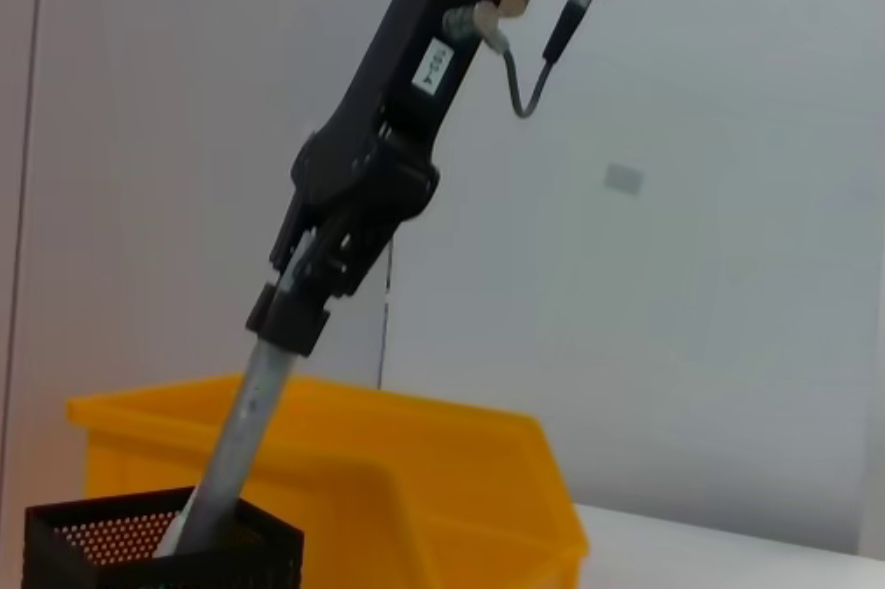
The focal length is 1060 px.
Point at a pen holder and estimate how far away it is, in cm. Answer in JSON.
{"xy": [93, 579], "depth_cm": 32.3}
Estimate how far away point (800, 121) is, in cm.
81.9
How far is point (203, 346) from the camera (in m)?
0.678
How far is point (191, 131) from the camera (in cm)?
64.8
